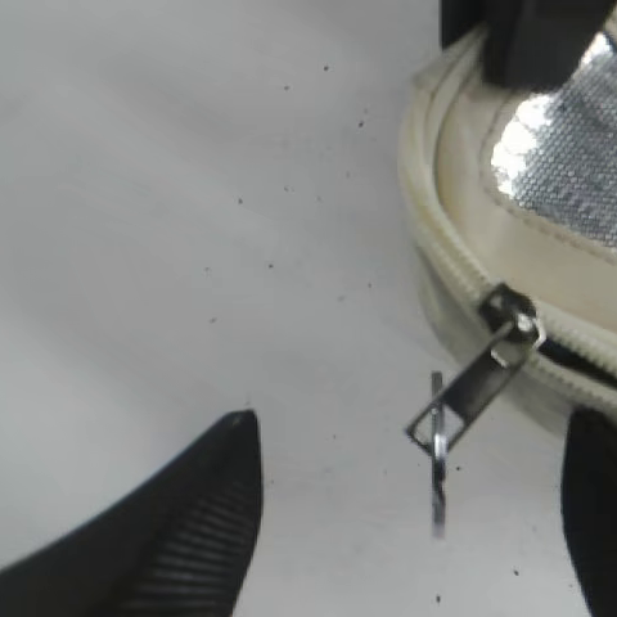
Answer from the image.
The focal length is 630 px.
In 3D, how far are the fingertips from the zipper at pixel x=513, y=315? about 1.4 in
